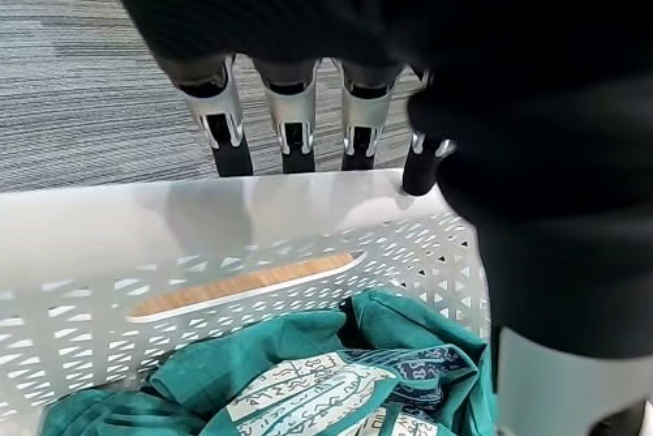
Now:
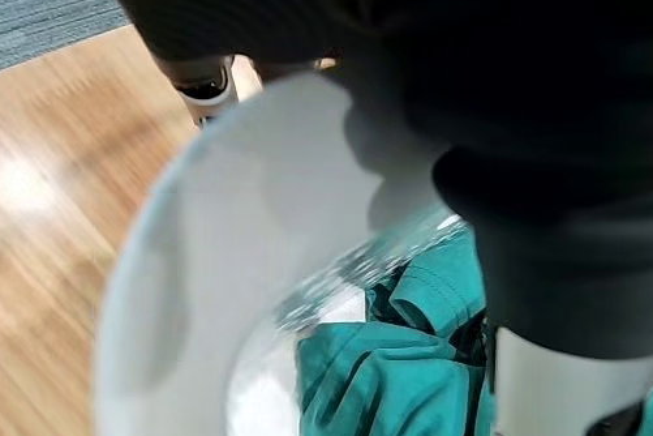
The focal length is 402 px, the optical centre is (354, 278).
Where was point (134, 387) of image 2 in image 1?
out of view
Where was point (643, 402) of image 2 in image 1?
on the gripper
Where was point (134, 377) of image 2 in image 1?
out of view
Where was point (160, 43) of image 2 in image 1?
on the gripper
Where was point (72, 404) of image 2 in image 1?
out of view
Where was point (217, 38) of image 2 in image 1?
on the gripper
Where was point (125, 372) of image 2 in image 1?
out of view
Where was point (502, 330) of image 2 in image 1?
on the gripper
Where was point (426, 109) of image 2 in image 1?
on the gripper
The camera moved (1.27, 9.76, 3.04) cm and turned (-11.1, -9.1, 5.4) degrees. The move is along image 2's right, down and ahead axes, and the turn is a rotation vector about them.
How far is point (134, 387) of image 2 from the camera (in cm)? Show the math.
In image 1: out of view, so can't triangulate
Depth ≈ 6.5 cm
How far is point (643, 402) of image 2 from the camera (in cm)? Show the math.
In image 1: it moves with the camera, so can't triangulate
Depth ≈ 6.6 cm
